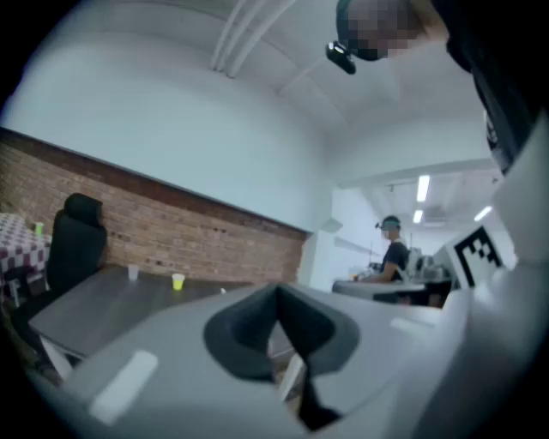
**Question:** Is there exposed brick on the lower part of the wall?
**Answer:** Yes, there is.

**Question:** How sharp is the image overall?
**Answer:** The image is somewhat soft and blurry, especially near the edges.

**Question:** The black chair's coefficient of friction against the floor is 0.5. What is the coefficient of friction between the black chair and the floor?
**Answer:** 0.5

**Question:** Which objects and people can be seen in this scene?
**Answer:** Gripper, tables, cups, black chair, checkered tablecloth, two people, ceiling lights

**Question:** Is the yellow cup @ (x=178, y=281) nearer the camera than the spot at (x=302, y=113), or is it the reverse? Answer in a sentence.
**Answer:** Of the yellow cup @ (x=178, y=281) and the spot at (x=302, y=113), the one in front from the camera's view is the yellow cup @ (x=178, y=281).

